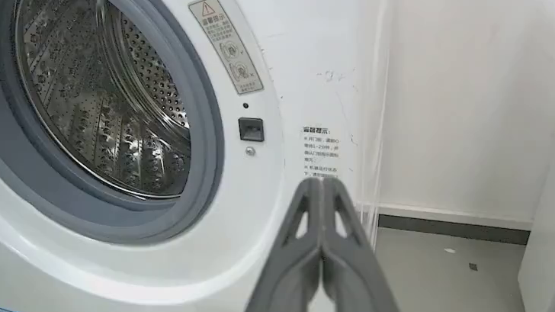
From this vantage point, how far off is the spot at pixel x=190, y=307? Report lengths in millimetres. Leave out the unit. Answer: 464
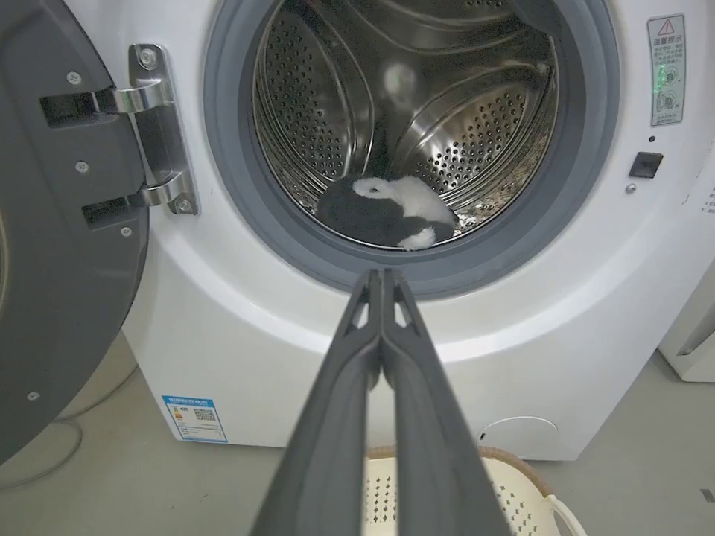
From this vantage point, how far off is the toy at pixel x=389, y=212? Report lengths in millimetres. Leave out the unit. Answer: 484
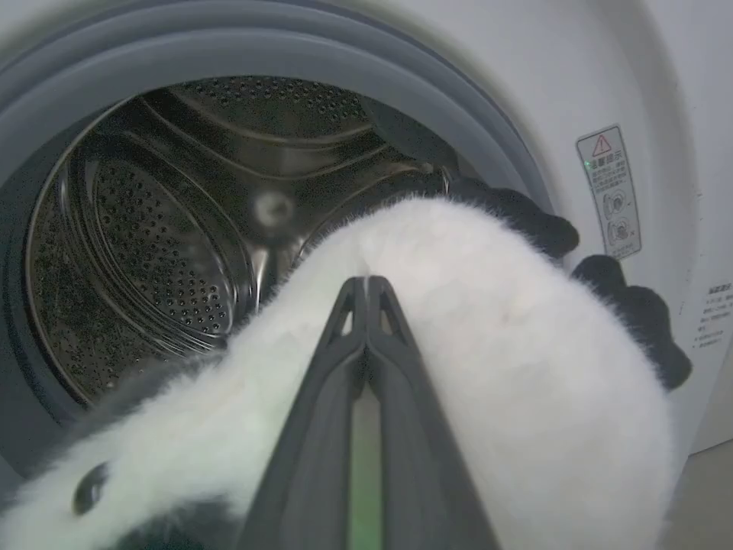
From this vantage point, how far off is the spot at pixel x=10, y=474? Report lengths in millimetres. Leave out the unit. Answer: 189
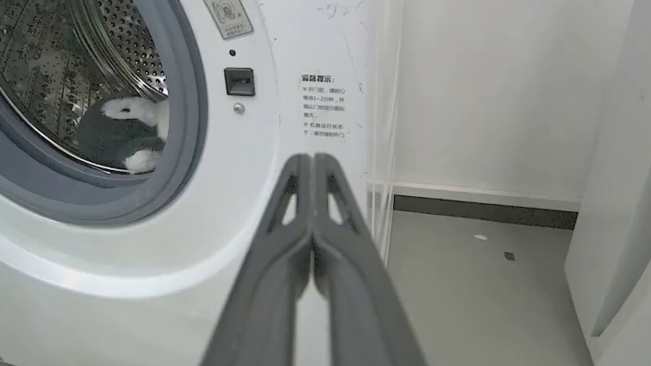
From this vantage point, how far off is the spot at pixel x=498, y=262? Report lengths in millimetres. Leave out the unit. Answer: 845
